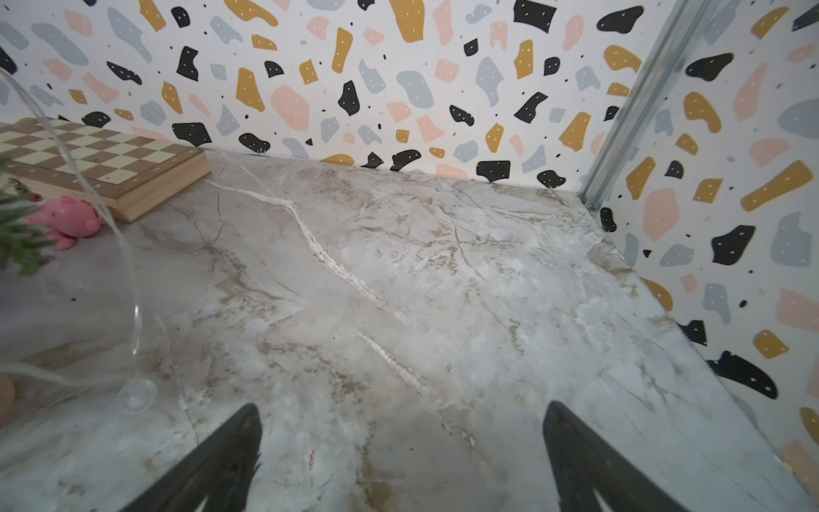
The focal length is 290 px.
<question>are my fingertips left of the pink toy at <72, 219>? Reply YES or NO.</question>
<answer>NO.</answer>
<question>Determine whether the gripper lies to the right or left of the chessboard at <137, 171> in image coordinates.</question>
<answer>right</answer>
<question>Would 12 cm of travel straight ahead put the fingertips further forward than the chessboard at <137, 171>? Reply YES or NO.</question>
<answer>NO.</answer>
